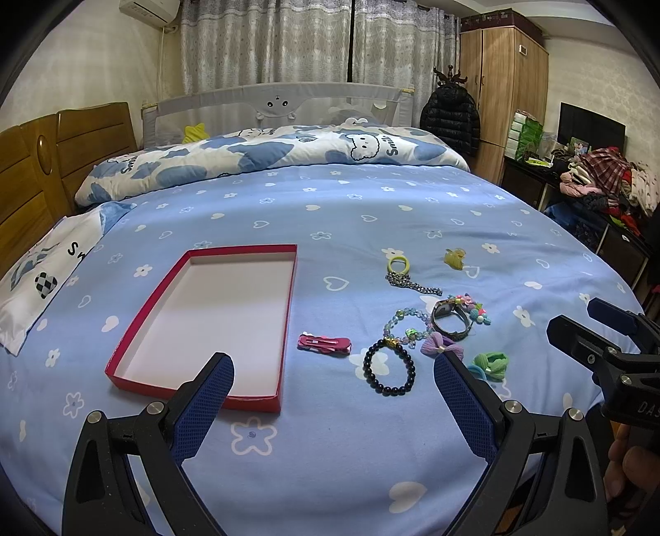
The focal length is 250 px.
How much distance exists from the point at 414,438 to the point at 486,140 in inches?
99.88

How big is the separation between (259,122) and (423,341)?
5.424ft

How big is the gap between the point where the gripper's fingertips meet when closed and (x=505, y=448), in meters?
0.097

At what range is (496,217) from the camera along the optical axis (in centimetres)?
65.9

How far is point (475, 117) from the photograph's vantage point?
1.692m

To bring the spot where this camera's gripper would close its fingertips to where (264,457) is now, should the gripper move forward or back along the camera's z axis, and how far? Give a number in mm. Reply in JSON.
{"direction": "forward", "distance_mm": 44}

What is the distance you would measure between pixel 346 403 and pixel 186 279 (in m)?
0.331

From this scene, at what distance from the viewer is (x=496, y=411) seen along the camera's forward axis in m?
0.063

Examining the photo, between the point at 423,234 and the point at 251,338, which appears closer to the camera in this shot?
the point at 251,338

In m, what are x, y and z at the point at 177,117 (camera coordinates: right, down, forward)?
(-1.029, -1.090, 1.186)

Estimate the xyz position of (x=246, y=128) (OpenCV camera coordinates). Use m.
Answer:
(-0.561, -0.998, 1.377)

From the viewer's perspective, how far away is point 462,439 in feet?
0.598

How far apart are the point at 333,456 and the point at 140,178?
3.825 ft

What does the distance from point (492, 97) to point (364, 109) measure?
4.335ft

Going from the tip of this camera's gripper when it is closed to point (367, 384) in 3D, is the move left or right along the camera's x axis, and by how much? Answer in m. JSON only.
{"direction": "right", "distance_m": 0.035}

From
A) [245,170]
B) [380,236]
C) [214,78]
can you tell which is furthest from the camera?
[214,78]

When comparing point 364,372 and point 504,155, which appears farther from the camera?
point 504,155

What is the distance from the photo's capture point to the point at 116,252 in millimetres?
456

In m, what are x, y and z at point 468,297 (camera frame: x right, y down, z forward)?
(0.204, 0.022, 0.347)

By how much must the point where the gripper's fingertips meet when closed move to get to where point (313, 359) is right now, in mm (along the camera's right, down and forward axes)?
(-21, 48, 137)

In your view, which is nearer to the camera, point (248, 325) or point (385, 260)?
point (248, 325)

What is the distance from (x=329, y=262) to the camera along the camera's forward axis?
42.9cm

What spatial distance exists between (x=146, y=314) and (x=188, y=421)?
1.004 ft

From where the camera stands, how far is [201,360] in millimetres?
254

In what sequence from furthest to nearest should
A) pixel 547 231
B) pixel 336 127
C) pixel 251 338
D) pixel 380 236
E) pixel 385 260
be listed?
1. pixel 336 127
2. pixel 547 231
3. pixel 380 236
4. pixel 385 260
5. pixel 251 338

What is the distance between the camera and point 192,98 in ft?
3.727

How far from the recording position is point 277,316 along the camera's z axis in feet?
1.052
